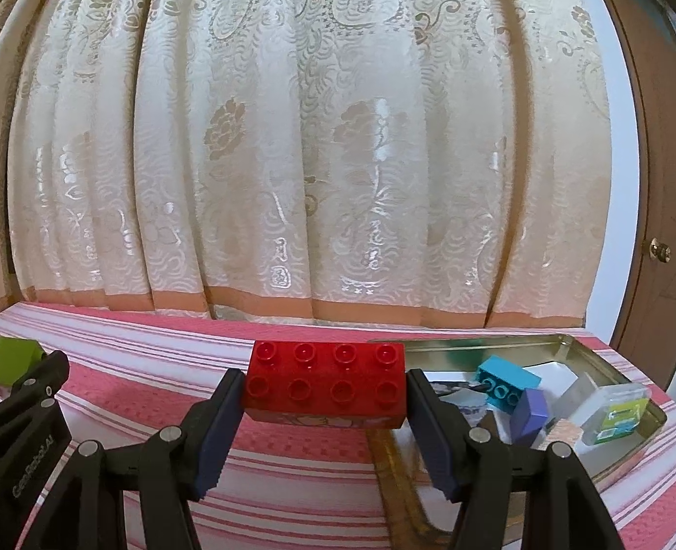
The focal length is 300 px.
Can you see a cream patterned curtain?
Yes
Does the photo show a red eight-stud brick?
Yes
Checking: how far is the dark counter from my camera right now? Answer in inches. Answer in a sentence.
I can't answer that: there isn't a dark counter in the photo.
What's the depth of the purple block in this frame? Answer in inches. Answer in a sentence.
Relative to the camera, the purple block sits at a depth of 7.2 inches.
